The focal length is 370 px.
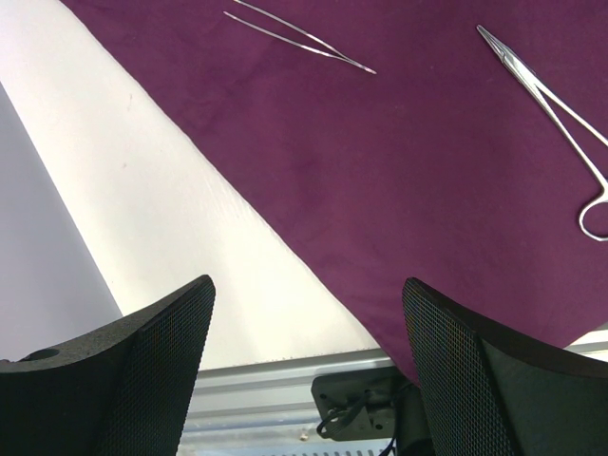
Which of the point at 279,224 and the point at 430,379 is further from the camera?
the point at 279,224

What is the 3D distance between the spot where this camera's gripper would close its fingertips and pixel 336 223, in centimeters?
12.8

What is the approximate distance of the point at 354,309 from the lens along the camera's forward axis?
0.294 metres

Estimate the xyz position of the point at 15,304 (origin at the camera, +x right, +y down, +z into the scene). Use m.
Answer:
(-0.250, 0.062, 0.311)

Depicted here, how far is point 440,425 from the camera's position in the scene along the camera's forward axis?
0.104 metres

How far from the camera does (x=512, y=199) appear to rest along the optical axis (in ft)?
0.803

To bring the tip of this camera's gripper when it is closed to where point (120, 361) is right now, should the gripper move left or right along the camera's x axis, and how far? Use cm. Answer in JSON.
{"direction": "left", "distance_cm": 3.7}

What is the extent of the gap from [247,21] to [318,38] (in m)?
0.047

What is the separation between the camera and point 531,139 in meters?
0.229

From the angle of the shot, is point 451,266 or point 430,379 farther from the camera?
point 451,266

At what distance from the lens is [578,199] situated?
0.237 meters

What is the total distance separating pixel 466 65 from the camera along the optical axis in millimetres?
221

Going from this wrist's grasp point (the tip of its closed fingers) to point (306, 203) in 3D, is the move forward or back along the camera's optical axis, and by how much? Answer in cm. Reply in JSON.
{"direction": "forward", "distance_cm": 12.2}

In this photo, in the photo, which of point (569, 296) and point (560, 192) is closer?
point (560, 192)

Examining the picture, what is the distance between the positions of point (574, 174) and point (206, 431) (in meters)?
0.400

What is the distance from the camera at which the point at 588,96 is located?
0.708 feet

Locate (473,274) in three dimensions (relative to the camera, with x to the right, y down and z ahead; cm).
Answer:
(11.8, 3.1, 26.7)

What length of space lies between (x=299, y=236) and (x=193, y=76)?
135mm

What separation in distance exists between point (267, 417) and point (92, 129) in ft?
0.985

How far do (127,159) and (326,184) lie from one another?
0.158 m

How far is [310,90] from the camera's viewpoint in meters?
0.242

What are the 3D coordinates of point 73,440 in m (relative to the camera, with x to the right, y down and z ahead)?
(-0.041, 0.036, 0.063)

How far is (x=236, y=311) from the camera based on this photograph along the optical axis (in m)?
0.323

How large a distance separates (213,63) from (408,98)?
0.131 meters

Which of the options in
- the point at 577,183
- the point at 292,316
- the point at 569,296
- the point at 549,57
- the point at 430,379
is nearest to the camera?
the point at 430,379

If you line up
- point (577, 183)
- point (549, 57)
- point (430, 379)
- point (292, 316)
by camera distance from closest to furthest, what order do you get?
point (430, 379) → point (549, 57) → point (577, 183) → point (292, 316)

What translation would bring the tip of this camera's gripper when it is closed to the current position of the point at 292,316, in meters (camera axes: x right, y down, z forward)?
(-0.014, 0.052, 0.165)
